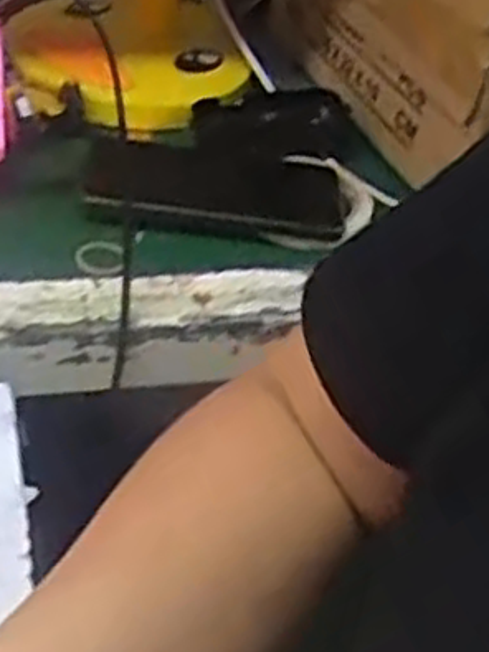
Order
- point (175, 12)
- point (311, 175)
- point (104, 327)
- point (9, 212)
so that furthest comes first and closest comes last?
point (175, 12) → point (311, 175) → point (9, 212) → point (104, 327)

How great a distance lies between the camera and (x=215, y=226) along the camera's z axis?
67.3cm

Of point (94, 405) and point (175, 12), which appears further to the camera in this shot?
point (175, 12)

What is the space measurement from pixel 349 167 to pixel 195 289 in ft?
0.603

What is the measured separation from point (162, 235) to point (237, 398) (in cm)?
25.1

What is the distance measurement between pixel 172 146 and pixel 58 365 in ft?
0.714

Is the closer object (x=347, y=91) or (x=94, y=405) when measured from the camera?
(x=94, y=405)

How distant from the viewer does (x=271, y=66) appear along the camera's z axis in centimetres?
86.3

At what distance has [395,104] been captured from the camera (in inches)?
29.27

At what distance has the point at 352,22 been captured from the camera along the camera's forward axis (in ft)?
2.419

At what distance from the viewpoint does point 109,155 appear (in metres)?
0.710

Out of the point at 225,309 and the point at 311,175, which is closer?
the point at 225,309

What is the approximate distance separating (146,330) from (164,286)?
0.036 meters

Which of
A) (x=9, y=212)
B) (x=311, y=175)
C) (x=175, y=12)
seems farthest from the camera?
(x=175, y=12)

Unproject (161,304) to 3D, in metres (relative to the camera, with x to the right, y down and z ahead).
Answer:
(-0.046, -0.012, 0.593)

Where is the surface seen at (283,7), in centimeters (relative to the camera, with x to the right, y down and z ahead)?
(3.3, -26.3, 87.3)

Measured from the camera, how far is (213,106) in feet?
2.487

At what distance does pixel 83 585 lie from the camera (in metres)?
0.345

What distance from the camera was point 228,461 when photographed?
1.311 feet

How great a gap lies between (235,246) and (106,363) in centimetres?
12.7

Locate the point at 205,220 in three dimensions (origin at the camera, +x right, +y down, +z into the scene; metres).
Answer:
(-0.024, -0.066, 0.673)

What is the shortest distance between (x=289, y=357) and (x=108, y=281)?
19.5 cm

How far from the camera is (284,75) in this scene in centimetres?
86.6
